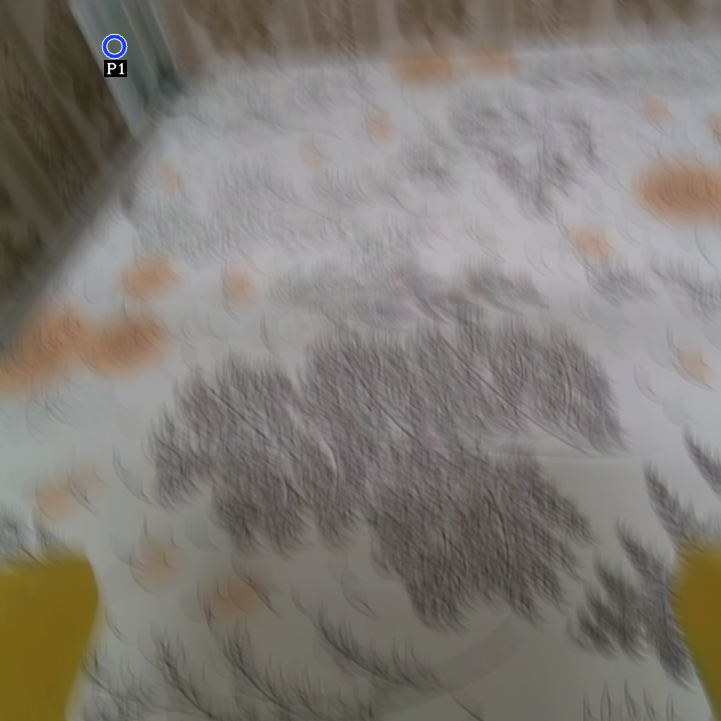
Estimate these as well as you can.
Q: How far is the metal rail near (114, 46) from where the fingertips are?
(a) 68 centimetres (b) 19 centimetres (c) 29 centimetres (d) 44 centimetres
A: d
